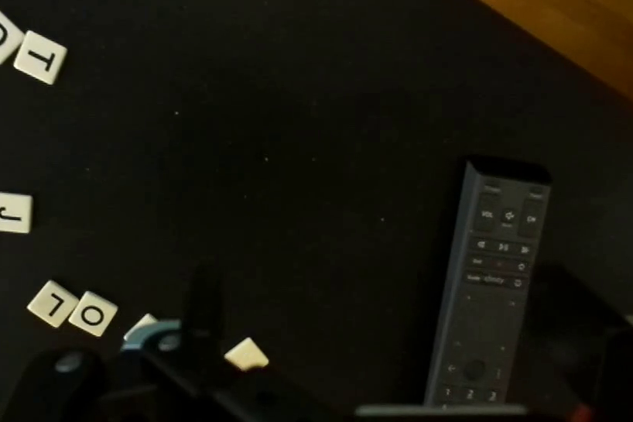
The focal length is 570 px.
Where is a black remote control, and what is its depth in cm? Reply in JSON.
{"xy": [507, 186], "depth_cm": 30.3}
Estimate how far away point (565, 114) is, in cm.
31.4
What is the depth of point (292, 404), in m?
0.09
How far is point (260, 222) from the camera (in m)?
0.30
